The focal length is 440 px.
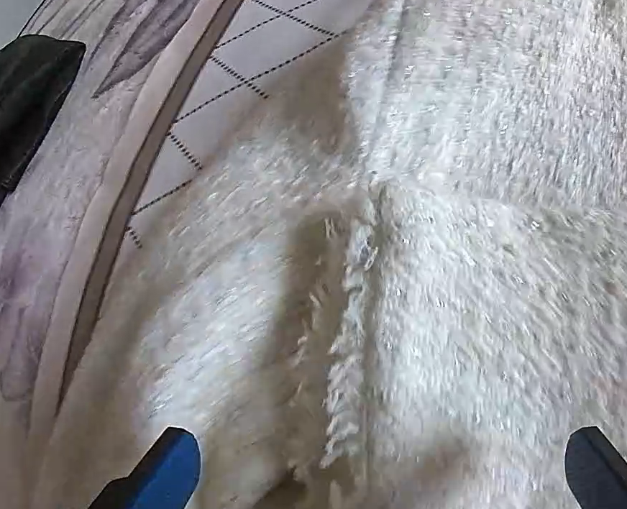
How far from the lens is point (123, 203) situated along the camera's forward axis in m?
0.265

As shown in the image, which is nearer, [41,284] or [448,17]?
[448,17]

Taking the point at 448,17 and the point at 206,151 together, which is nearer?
the point at 448,17

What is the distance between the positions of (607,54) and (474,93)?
0.074 m

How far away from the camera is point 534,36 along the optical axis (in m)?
0.165

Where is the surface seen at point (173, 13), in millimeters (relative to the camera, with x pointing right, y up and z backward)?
(-129, 211, -334)

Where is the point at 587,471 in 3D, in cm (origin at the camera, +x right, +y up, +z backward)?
(6.5, -5.2, -8.2)

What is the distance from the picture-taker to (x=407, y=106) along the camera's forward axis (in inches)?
6.75

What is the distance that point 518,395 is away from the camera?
0.134 m

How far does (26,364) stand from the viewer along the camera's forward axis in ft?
0.870

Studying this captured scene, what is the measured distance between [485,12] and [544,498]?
0.202 metres

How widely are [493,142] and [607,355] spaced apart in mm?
95

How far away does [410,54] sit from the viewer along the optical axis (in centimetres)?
17.4

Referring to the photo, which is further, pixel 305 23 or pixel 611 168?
pixel 305 23

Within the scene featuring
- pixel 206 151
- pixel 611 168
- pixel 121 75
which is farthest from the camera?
pixel 121 75

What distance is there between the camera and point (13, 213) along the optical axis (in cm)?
34.0

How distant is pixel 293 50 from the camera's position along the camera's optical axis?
255 mm

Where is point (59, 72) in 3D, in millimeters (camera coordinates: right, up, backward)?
(-261, 185, -365)

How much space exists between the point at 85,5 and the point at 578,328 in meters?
0.619

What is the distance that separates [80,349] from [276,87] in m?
0.193

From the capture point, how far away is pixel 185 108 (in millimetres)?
273

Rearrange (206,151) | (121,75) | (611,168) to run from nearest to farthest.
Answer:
1. (611,168)
2. (206,151)
3. (121,75)

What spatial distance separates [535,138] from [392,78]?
6.5cm
